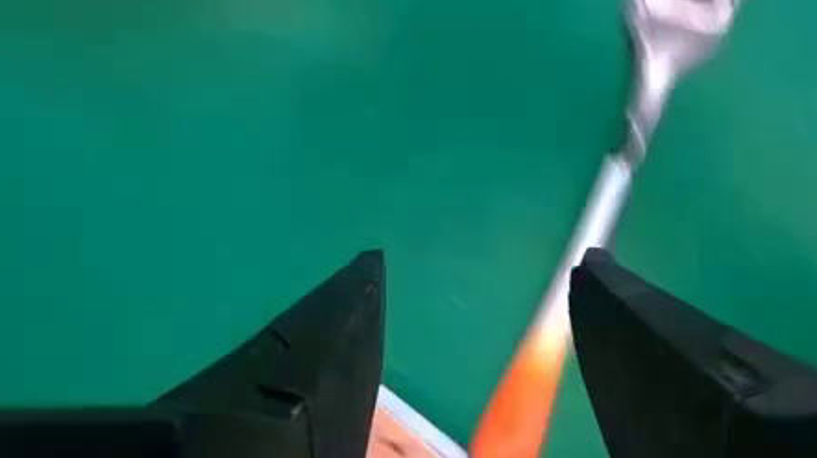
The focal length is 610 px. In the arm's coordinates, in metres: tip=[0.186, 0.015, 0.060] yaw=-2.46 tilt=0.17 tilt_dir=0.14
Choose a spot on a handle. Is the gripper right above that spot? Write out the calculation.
Handle: at (520, 394)
Where the gripper would land: (503, 187)
Offset right in the image ≈ 0.007 m
Offset up in the image ≈ -0.065 m
Image right, in the arm's axes = (cos(yaw), sin(yaw)) = (cos(-2.46), sin(-2.46)) = (-0.777, -0.630)
Image up, in the arm's axes = (-sin(yaw), cos(yaw)) = (0.630, -0.777)
Move = offset right · image right + offset up · image up = 0.007 · (-0.777, -0.630) + (-0.065) · (0.630, -0.777) = (-0.046, 0.046) m
Target = tip + move = (0.186, 0.015) + (-0.046, 0.046) = (0.140, 0.061) m
Distance to move = √((-0.046)² + 0.046²) = 0.065 m
Lined up (within 0.02 m)? 0.065 ≥ 0.02, so no
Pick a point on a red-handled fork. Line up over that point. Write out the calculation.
Red-handled fork: at (638, 130)
Where the gripper would land: (503, 187)
Offset right in the image ≈ 0.034 m
Offset up in the image ≈ 0.017 m
Image right, in the arm's axes = (cos(yaw), sin(yaw)) = (cos(-2.46), sin(-2.46)) = (-0.777, -0.630)
Image up, in the arm's axes = (-sin(yaw), cos(yaw)) = (0.630, -0.777)
Move = offset right · image right + offset up · image up = 0.034 · (-0.777, -0.630) + 0.017 · (0.630, -0.777) = (-0.016, -0.035) m
Target = tip + move = (0.186, 0.015) + (-0.016, -0.035) = (0.170, -0.020) m
Distance to move = √((-0.016)² + (-0.035)²) = 0.038 m
Lined up before the move (within 0.02 m)? 0.038 ≥ 0.02, so no
